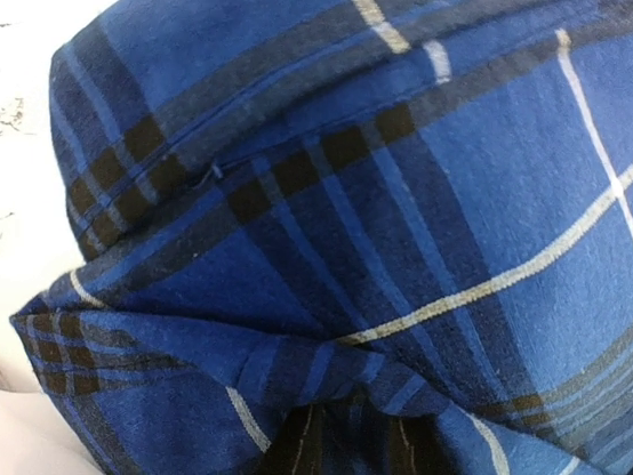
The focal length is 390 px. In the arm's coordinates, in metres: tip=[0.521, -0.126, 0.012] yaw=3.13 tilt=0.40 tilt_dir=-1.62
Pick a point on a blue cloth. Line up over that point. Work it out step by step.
Blue cloth: pixel (357, 190)
Going straight down, the gripper lands at: (354, 408)
Error right in the picture ≈ 0.001 m
Error up in the picture ≈ 0.057 m
Picture right, in the arm's axes = (cos(yaw), sin(yaw)) = (cos(3.13), sin(3.13)) = (-1.000, 0.012)
Picture up, in the arm's axes = (-sin(yaw), cos(yaw)) = (-0.012, -1.000)
Move = error right × picture right + error up × picture up = 0.001 × (-1.000, 0.012) + 0.057 × (-0.012, -1.000) = (-0.002, -0.057) m
Goal = tip + move = (0.521, -0.126) + (-0.002, -0.057) = (0.519, -0.183) m
Length of the move = √((-0.002)² + (-0.057)²) = 0.057 m
Lined up before the move (within 0.02 m)? 0.057 ≥ 0.02, so no
